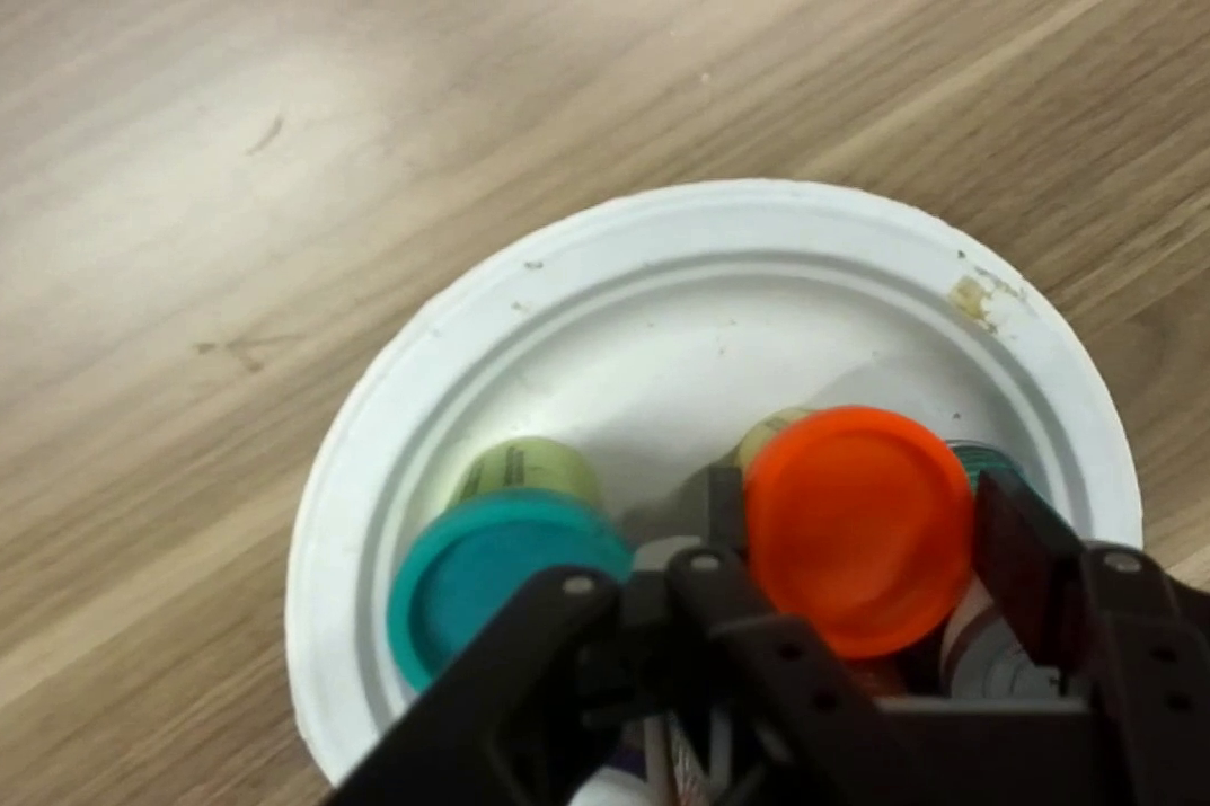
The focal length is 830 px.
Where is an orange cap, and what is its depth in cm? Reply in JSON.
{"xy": [862, 529], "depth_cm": 16.9}
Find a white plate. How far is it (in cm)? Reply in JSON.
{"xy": [709, 331], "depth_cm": 20.6}
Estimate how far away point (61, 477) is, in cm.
19.9
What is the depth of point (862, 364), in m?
0.21
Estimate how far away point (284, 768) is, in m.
0.23
